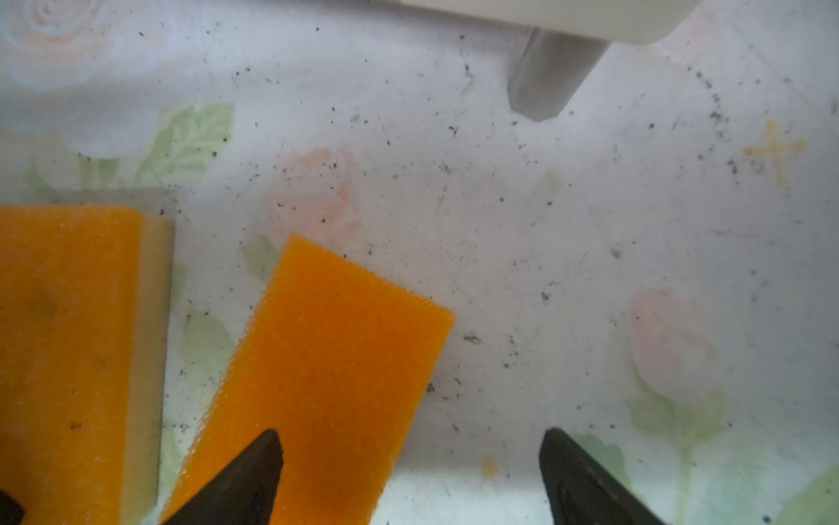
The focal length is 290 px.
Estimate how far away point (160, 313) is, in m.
0.124
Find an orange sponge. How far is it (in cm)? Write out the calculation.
Location: (330, 370)
Opposite edges: (226, 373), (399, 454)
Size in the image = sqrt((399 - 226)**2 + (454 - 373)**2) = 191 px
True size ~ 6.8 cm
Distance from the camera = focal length * true size / size in the image = 290 * 6.8 / 191 = 10.3 cm
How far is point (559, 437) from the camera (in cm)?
8.6
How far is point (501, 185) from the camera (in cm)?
12.7
